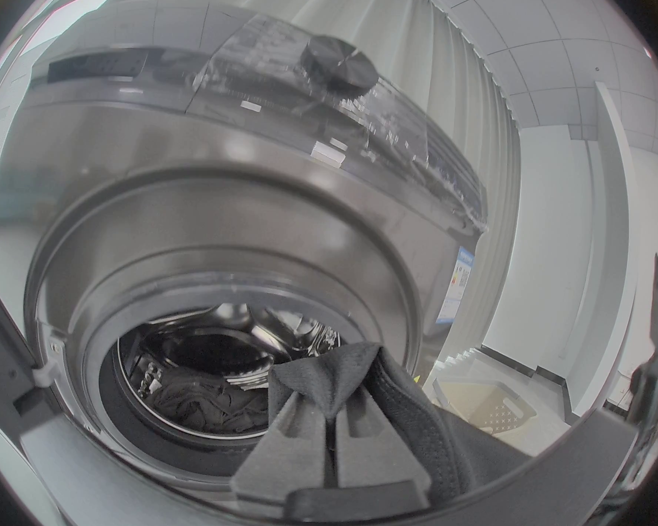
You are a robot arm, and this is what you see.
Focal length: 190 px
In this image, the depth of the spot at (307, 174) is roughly 12.1 centimetres.
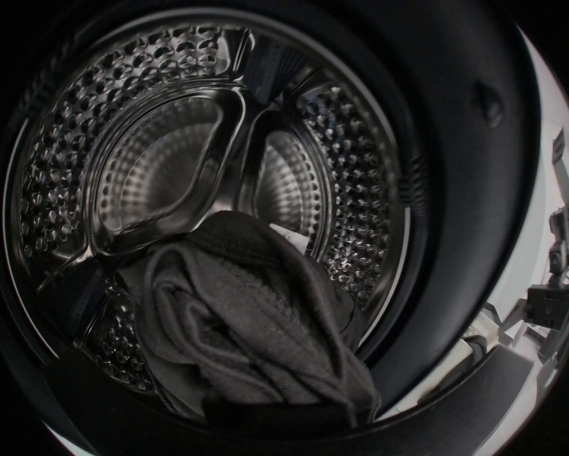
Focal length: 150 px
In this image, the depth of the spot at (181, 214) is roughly 21.5 centimetres.
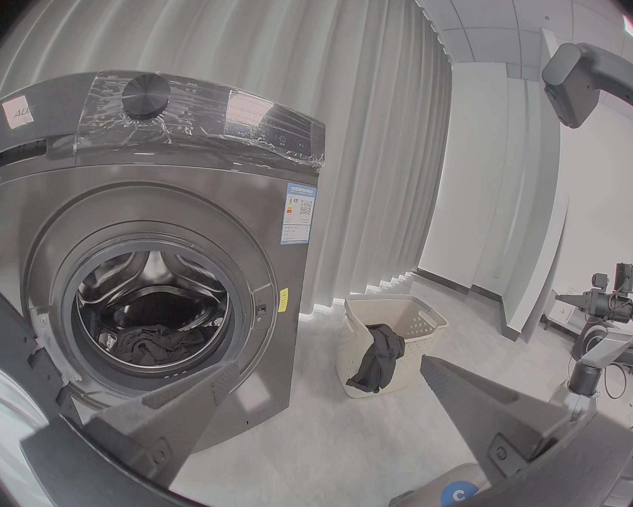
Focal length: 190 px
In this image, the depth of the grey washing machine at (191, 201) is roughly 23.2 centimetres.
